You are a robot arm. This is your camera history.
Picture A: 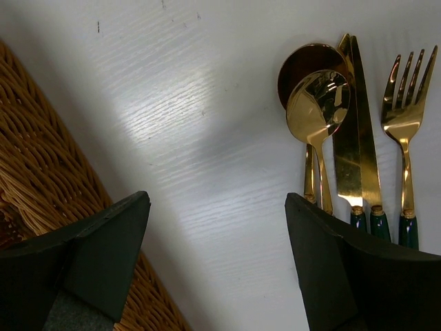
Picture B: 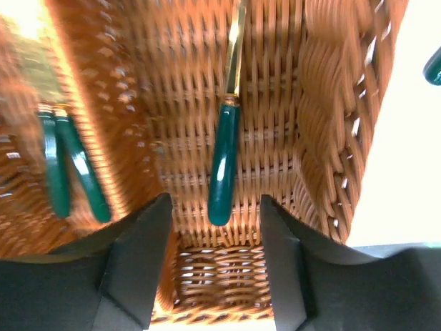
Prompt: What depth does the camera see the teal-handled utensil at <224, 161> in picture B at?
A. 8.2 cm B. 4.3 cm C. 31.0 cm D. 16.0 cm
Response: D.

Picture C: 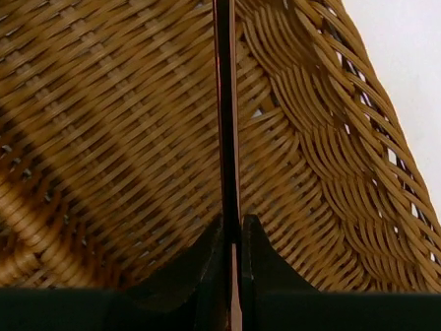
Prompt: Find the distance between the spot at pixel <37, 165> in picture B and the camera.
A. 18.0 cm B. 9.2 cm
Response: A.

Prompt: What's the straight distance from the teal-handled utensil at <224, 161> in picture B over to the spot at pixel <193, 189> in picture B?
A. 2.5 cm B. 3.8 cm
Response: B.

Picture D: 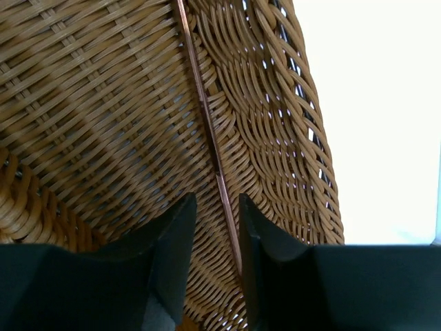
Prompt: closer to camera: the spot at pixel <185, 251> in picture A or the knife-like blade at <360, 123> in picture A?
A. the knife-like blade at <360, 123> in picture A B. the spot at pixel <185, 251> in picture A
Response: A.

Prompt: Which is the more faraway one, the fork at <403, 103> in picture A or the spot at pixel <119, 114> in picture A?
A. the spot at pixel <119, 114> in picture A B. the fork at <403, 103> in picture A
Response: A.

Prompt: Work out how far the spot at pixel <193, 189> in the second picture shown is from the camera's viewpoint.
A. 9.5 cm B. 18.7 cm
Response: B.

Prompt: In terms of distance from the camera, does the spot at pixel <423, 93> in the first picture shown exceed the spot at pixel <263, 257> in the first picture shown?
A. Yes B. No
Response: B.

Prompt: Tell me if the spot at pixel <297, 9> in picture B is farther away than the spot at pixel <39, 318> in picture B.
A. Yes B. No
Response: A.

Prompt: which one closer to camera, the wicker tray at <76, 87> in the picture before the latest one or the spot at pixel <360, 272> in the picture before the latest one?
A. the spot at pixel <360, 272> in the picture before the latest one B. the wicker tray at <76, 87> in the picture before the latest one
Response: B.

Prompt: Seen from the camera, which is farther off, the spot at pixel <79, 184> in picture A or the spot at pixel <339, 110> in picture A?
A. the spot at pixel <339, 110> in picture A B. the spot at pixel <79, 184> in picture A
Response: B.

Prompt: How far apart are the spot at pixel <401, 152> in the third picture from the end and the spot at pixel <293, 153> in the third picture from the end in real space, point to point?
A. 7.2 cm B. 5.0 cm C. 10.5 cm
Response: A.

